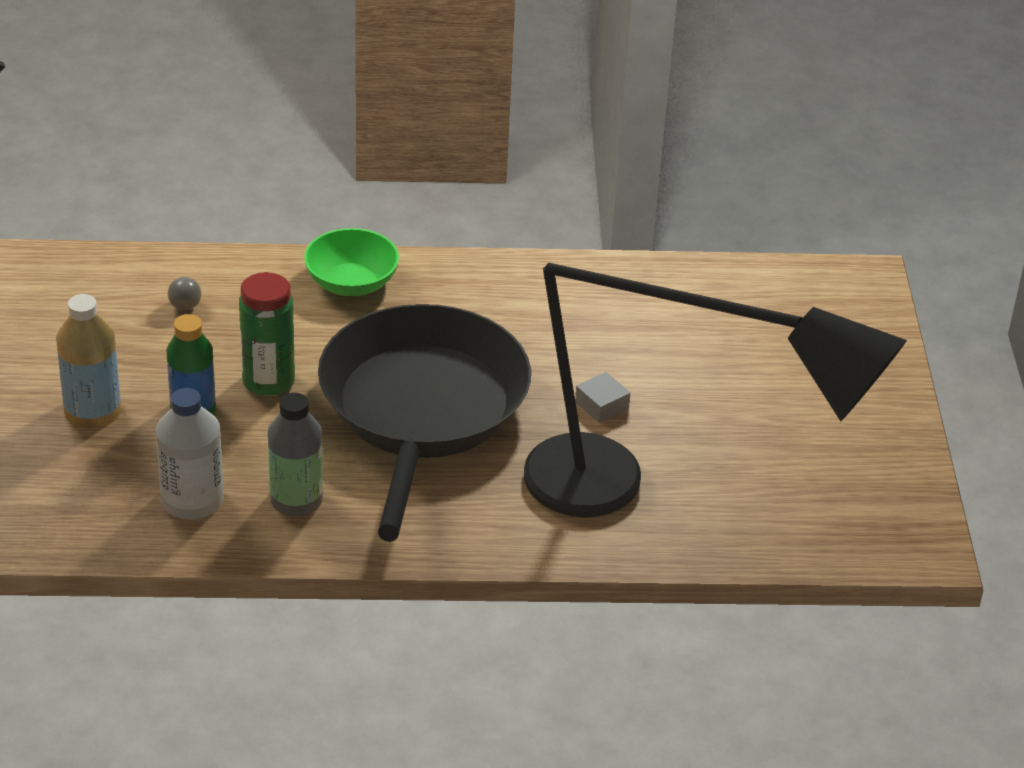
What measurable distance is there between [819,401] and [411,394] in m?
0.468

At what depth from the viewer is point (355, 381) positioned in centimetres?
270.5

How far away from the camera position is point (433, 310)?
2.751 m

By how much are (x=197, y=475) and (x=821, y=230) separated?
2.083m

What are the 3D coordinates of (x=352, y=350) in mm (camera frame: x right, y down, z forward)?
(-183, -38, 2719)

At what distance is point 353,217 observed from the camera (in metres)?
4.304

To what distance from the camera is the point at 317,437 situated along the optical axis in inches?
98.00

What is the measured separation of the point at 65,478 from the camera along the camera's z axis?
8.428 ft

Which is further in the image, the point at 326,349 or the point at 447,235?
the point at 447,235

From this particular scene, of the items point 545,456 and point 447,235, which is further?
point 447,235

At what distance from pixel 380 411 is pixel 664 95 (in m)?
1.371

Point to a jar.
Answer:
(267, 334)

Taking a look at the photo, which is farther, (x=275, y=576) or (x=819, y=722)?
(x=819, y=722)

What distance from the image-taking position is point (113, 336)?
258.5 centimetres

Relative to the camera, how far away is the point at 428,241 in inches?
167.63

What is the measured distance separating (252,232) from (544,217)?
53.1 centimetres

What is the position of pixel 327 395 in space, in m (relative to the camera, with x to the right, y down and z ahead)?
(-0.204, 0.013, 2.624)

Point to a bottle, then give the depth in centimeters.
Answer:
(88, 366), 257.4 centimeters

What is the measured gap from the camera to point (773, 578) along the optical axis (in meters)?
2.496
